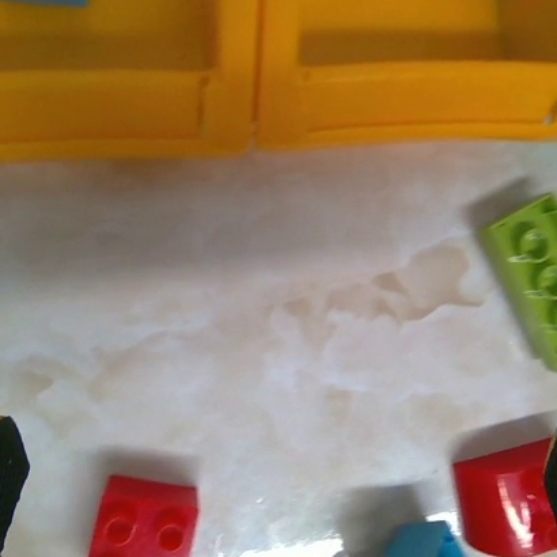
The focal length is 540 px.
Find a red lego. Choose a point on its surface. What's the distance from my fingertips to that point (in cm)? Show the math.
Where the fingertips would meet: pixel (283, 446), depth ≈ 9.4 cm
Red lego: pixel (144, 525), depth ≈ 16.9 cm
Ahead = object depth - fingertip depth = 16.9 - 9.4 = 7.5 cm
Right of the fingertips ≈ -4.4 cm
Down from the fingertips ≈ 5.3 cm
Distance = √(ahead² + right² + down²) = √(7.5² + (-4.4)² + 5.3²) = 10.2 cm
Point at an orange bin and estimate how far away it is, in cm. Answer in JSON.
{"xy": [410, 29], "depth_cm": 21.2}
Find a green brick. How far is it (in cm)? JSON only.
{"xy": [542, 268], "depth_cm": 20.7}
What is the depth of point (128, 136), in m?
0.16
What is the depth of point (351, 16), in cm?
20.8
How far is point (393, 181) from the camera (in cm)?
21.0
